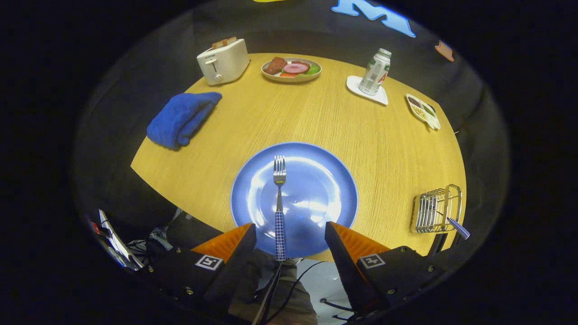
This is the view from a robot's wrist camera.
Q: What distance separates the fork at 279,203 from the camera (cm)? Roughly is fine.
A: 22 centimetres
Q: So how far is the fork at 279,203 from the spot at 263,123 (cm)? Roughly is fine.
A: 20 centimetres
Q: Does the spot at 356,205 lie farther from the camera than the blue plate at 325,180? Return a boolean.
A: False
